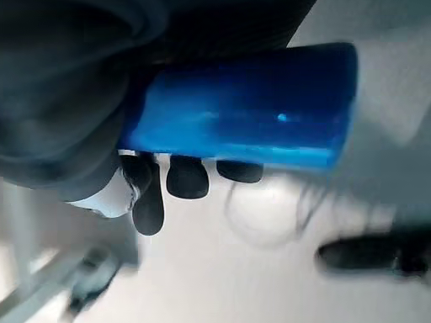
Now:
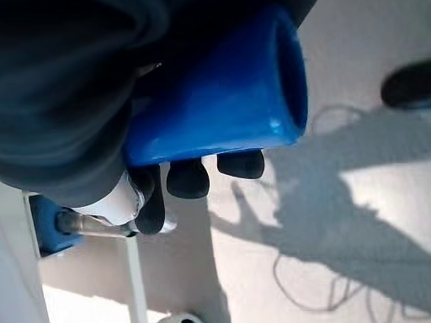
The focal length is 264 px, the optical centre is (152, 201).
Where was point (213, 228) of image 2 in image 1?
hidden
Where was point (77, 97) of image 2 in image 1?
on the gripper
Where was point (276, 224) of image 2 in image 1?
hidden
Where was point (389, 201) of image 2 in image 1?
hidden
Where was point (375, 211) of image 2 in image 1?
hidden
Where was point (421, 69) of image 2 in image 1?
out of view
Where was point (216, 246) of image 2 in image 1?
hidden
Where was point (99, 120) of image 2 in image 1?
on the gripper
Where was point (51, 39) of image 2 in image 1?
on the gripper
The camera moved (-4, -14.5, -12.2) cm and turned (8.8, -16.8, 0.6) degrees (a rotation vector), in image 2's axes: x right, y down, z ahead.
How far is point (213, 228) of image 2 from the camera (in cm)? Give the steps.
Same point in image 1: hidden, so can't triangulate
Estimated depth ~ 61.8 cm
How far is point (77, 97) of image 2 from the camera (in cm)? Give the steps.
Same point in image 1: it moves with the camera, so can't triangulate
Estimated depth ~ 5.8 cm
